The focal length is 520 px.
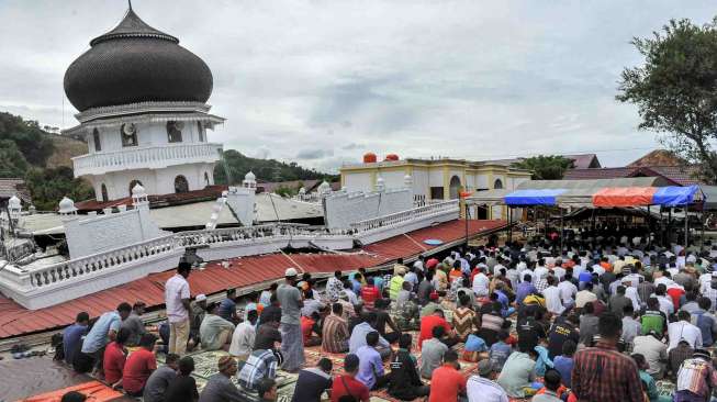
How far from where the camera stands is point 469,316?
9.48 meters

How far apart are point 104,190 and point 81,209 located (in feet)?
3.95

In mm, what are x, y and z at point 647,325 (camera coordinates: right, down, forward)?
(4702, 2029, 8422)

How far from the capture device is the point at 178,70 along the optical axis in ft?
68.6

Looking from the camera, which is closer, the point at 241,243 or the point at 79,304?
the point at 79,304

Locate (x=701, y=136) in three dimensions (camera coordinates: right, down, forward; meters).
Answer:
(14.92, -2.80, 22.53)

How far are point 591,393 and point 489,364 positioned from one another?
229 cm

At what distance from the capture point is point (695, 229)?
24.0 m

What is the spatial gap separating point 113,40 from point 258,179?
54174 millimetres

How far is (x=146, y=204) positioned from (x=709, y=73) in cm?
2178

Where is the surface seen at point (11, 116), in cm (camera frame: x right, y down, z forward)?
(-4800, -1162, 7156)

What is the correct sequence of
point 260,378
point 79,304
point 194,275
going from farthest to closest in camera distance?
point 194,275 → point 79,304 → point 260,378

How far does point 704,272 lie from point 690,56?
505 inches

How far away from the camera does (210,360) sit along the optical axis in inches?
351

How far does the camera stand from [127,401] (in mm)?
7211

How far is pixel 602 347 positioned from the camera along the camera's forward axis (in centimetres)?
419

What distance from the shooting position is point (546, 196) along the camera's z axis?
60.8 ft

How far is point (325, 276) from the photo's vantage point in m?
15.8

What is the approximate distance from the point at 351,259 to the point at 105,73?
40.1 ft

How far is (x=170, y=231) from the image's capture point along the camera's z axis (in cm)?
1747

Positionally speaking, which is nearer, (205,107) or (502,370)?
(502,370)

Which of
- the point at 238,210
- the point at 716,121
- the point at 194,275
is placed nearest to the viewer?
the point at 194,275

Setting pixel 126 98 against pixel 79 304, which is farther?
pixel 126 98
